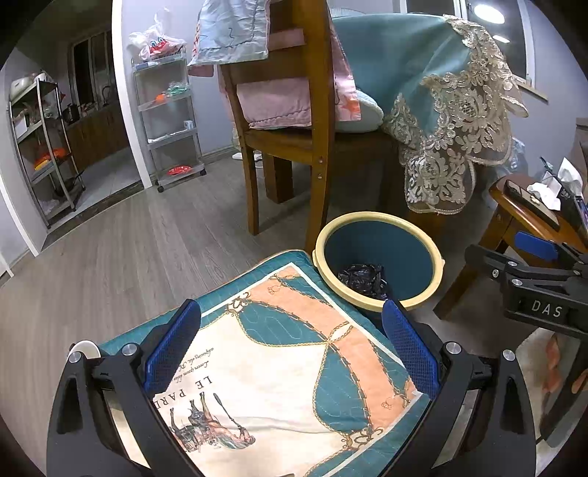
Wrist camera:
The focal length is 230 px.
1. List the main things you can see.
A gripper, a patterned cloth, a round bin, a wooden chair, draped fabrics, a small wooden stool or table, and metal shelves.
2. Seen from the camera, which is farther off, the point at (315,120) or the point at (114,321)? Tell me briefly.
I think the point at (114,321).
3. What's the depth to the bin at (378,253)? (Unit: inches) Tell me briefly.
The depth is 21.8 in.
4. What is the depth value of the point at (385,217)? (Unit: inches) Tell me briefly.
The camera is 19.5 in from the point at (385,217).
5. How much distance lies between the bin at (378,253) and the point at (110,190), point to point? (Unit: inches) Tell me briefly.
I get 79.1 in.
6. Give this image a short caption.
Gripper above a patterned cloth at home
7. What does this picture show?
A black gripper with blue ridged pads is held over a patterned cloth in a home, with a round bin, a wooden chair and wheeled shelves beyond it.
